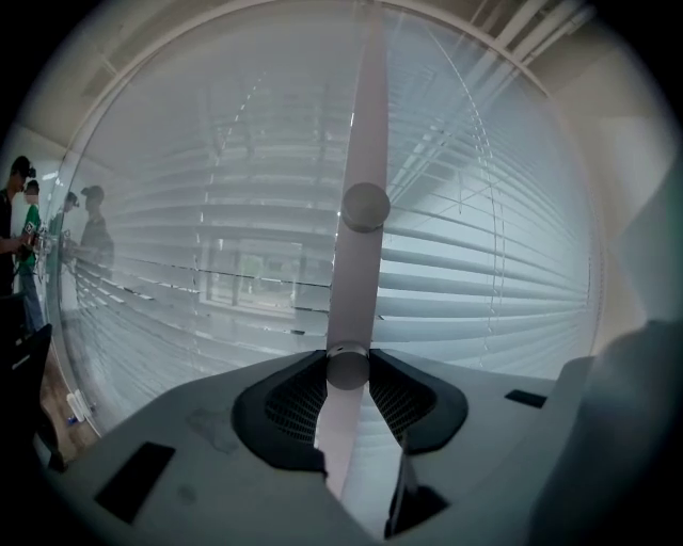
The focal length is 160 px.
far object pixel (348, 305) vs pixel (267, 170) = pixel (267, 170)
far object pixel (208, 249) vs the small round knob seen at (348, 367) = pixel (208, 249)
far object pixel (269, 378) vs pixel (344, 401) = pixel (344, 401)
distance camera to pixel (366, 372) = 9.6 cm
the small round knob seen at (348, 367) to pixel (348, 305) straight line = 4.1 cm
